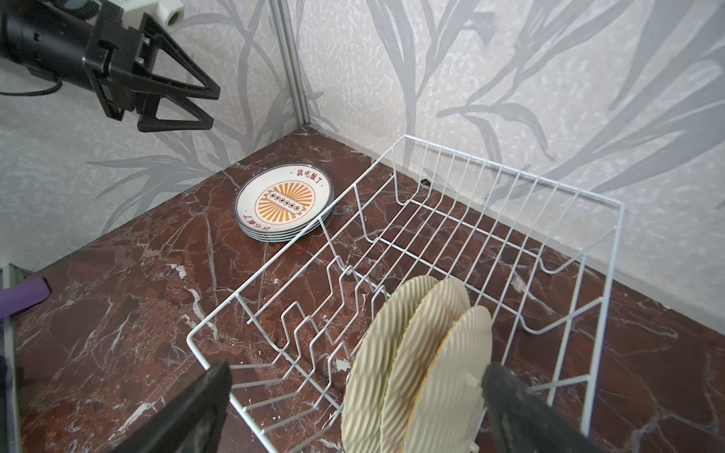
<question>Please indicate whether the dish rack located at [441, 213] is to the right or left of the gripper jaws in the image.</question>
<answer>right</answer>
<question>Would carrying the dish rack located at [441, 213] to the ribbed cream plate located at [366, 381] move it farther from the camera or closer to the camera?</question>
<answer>closer</answer>
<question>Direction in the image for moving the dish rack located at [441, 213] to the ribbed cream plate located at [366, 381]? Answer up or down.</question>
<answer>down</answer>
